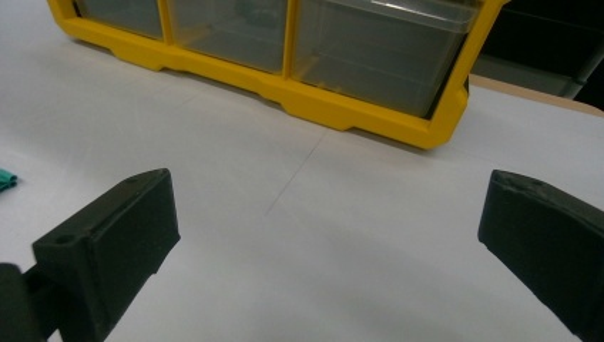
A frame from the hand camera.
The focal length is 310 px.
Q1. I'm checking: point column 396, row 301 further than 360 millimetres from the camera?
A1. No

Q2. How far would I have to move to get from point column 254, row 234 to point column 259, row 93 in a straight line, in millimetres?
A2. Looks like 138 millimetres.

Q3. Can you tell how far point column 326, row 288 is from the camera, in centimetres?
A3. It's roughly 15.3 centimetres from the lens.

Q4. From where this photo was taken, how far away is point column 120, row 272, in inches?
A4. It's about 2.6 inches away.

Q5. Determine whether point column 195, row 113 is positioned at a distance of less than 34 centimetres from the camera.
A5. Yes

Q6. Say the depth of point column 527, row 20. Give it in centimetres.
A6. Maybe 109.7 centimetres.

